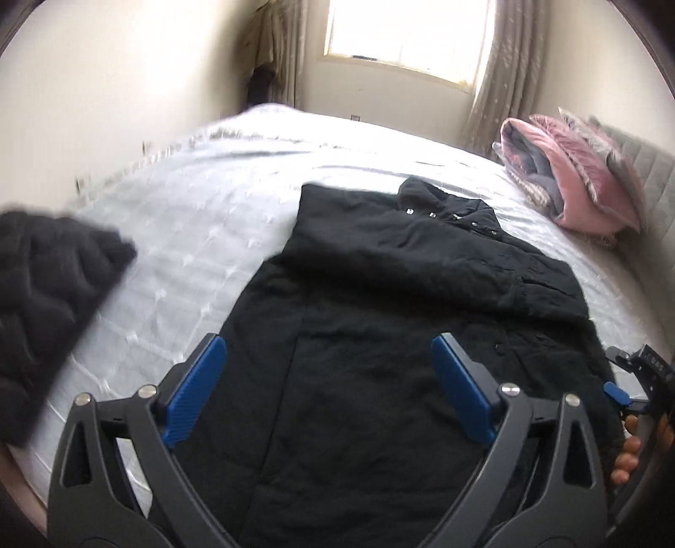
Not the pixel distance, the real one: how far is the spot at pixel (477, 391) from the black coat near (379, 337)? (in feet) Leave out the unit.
0.6

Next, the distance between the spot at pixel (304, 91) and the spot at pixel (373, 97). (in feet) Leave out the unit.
1.9

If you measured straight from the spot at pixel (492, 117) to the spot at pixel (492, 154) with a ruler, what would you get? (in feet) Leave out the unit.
1.1

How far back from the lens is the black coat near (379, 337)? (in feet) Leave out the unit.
0.9

